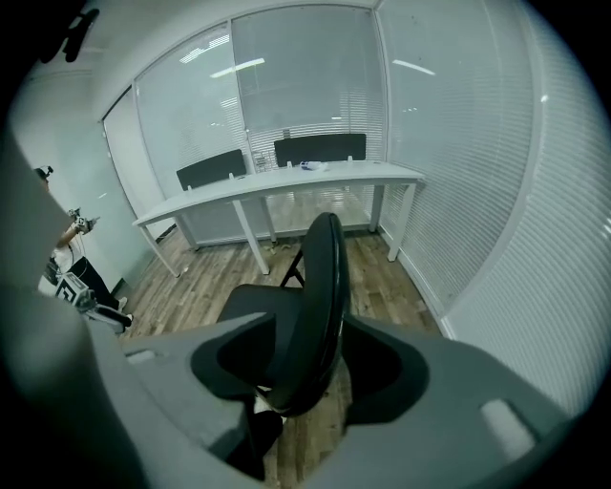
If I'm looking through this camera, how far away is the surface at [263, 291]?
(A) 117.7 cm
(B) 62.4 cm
B

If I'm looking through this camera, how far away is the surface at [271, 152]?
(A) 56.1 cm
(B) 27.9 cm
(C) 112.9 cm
C

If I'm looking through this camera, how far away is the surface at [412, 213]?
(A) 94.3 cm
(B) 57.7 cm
A

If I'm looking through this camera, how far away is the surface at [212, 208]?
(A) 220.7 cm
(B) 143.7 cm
B

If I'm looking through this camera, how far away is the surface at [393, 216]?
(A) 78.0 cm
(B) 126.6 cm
B

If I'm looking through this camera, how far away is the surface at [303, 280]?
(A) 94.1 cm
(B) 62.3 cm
B

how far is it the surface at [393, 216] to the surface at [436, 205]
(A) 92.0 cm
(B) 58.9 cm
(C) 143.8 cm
B

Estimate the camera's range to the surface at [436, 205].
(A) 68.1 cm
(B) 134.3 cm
A

